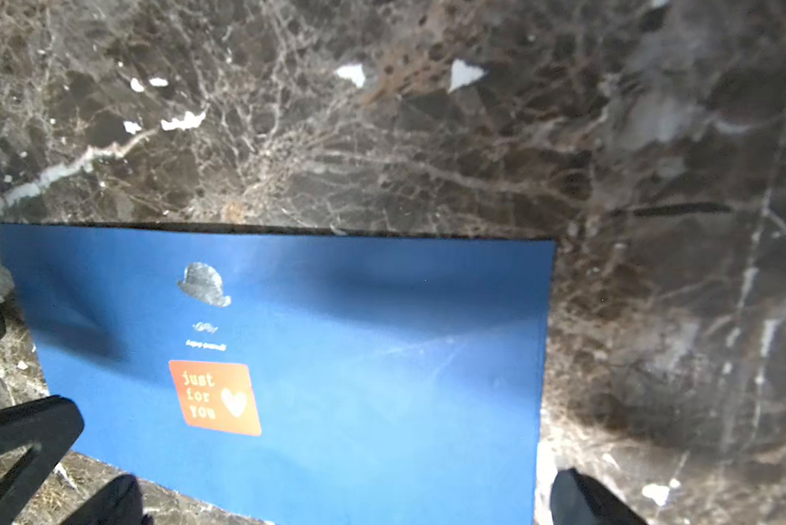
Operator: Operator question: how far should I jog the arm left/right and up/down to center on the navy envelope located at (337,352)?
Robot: 0.4 centimetres left, 0.1 centimetres up
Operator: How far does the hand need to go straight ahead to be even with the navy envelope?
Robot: 4.4 centimetres
